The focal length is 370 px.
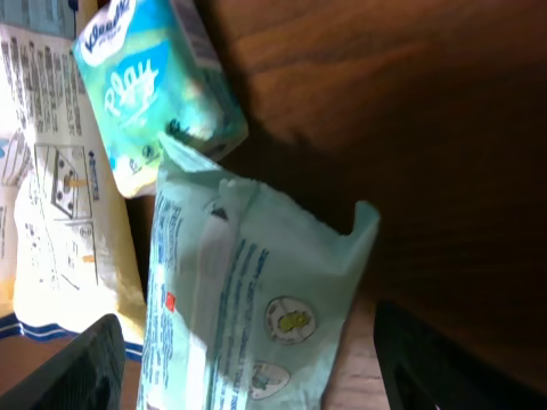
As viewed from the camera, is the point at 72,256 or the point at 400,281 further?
the point at 72,256

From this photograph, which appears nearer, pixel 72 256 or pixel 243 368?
pixel 243 368

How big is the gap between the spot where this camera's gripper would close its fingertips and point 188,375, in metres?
0.021

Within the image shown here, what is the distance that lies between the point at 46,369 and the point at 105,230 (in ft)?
0.299

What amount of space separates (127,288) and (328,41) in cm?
12.3

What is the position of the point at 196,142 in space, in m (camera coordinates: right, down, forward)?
(-0.026, -0.021, 0.122)

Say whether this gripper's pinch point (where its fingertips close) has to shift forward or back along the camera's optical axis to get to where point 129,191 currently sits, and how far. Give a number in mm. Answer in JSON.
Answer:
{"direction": "forward", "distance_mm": 43}

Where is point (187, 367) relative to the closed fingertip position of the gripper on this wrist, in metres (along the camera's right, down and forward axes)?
(-0.015, 0.011, 0.008)

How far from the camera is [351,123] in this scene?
11.3cm

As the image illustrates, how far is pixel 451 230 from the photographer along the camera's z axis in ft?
0.322

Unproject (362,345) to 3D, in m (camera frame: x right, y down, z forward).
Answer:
(0.026, 0.041, 0.111)

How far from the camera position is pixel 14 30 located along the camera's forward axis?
0.427 ft

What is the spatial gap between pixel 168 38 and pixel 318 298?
0.097 m

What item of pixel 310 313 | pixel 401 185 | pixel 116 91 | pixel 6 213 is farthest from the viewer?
pixel 6 213

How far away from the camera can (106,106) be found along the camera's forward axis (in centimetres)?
13.2

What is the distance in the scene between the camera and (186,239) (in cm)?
9.9

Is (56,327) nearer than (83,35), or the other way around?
(83,35)

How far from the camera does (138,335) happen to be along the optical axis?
0.153m

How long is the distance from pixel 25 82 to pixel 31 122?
0.051 ft

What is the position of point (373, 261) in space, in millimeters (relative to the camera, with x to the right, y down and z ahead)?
(28, 16, 109)

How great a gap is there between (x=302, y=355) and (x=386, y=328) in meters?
0.021

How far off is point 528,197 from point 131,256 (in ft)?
0.460

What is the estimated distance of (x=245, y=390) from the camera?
9.4cm

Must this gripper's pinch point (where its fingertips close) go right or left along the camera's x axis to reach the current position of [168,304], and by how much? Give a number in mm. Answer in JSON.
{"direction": "left", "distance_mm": 21}

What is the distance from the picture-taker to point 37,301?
16.1 centimetres

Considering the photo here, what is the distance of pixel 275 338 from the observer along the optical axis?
8.7cm

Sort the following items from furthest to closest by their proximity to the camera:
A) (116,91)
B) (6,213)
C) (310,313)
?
(6,213), (116,91), (310,313)
